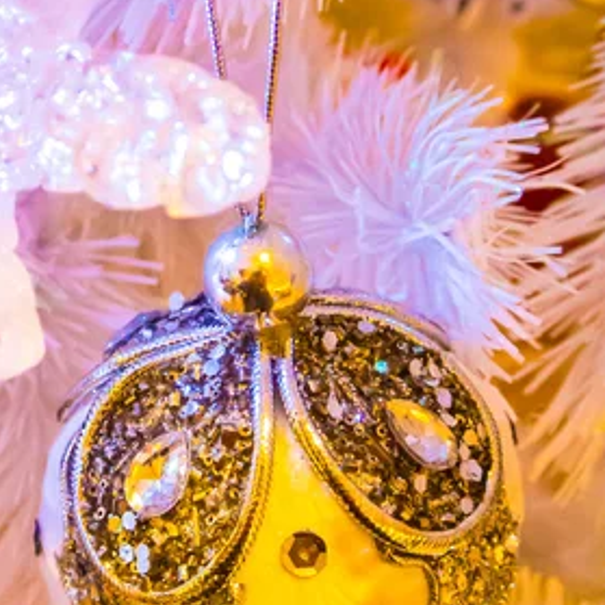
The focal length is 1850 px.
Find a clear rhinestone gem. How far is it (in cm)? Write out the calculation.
Position in the image: (159, 475)
Edge pixels: (137, 515), (181, 432)
Apparent span = √((181 − 137)² + (515 − 432)²) = 94 px
True span ≈ 1.5 cm
Depth = focal length × true span / apparent span = 1850 × 1.5 / 94 = 29.5 cm
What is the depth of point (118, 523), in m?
0.306
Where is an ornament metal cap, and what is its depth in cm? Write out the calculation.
Position in the image: (256, 272)
Edge pixels: (207, 256), (309, 289)
Apparent span = √((309 − 207)² + (289 − 256)²) = 107 px
True span ≈ 1.8 cm
Depth = focal length × true span / apparent span = 1850 × 1.8 / 107 = 31.1 cm
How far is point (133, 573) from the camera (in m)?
0.304
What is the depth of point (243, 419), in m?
0.301
